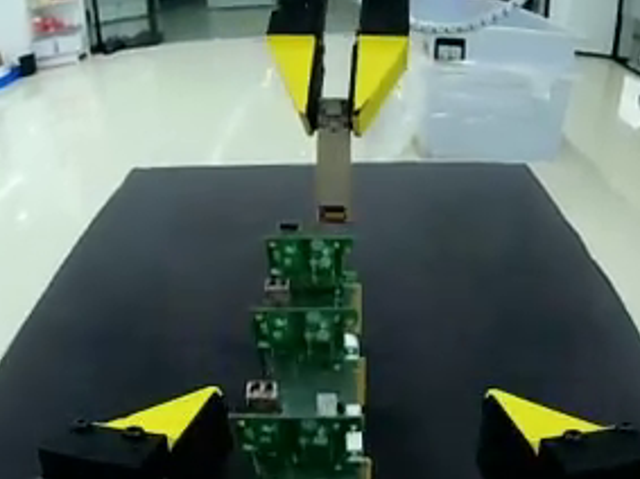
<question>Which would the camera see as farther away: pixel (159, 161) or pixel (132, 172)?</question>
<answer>pixel (159, 161)</answer>
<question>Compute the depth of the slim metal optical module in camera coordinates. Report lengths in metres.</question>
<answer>0.196</answer>
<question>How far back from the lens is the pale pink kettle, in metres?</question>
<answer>Not in frame</answer>
